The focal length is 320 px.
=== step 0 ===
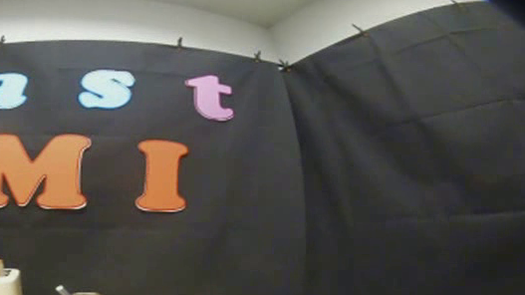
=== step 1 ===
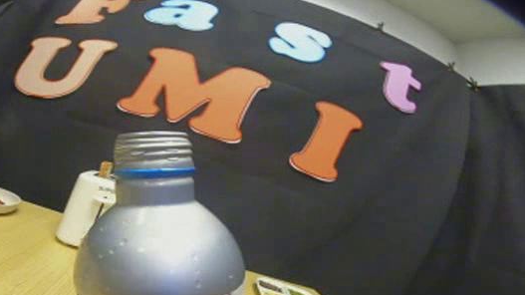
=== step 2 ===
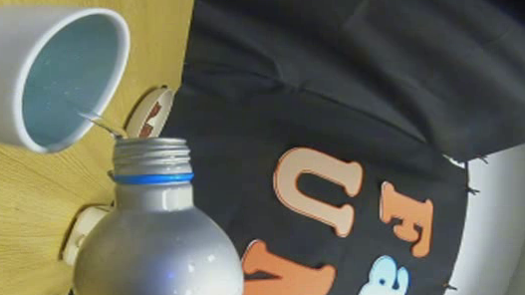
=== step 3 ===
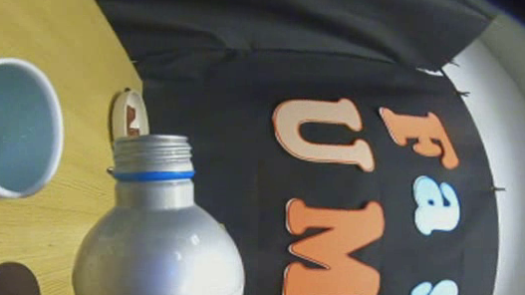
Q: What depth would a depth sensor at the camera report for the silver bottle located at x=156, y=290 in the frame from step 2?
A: 8.7 cm.
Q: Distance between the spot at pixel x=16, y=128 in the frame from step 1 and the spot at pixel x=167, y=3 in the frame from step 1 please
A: 68.7 cm.
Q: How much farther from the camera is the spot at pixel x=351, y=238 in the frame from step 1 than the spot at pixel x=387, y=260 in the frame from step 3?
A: 14.0 cm.
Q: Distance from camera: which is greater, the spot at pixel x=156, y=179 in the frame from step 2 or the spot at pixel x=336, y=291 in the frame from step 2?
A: The spot at pixel x=336, y=291 in the frame from step 2.
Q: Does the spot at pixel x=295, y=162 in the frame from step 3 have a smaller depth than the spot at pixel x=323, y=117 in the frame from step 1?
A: Yes.
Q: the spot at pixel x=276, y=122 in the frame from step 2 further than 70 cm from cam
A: Yes.
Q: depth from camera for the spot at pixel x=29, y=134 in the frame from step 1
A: 79.1 cm.
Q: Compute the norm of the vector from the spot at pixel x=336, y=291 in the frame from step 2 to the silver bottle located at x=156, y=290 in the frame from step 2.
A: 84.7 cm.
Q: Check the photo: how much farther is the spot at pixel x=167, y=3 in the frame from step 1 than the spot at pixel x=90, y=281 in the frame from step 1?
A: 87.5 cm.
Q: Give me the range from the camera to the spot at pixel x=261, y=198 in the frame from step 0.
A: 105.3 cm.
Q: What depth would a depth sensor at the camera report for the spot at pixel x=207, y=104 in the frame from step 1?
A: 91.2 cm.
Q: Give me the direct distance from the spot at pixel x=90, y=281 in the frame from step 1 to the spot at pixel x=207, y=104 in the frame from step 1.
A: 85.2 cm.
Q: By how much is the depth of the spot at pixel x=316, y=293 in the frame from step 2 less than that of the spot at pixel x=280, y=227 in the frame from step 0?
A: 27.5 cm.
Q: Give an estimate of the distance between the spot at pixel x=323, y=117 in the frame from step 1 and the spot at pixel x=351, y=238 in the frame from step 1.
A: 41.7 cm.
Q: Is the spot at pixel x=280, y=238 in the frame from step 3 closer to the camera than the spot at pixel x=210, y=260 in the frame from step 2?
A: No.
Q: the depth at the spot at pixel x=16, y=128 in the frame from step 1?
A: 78.6 cm.
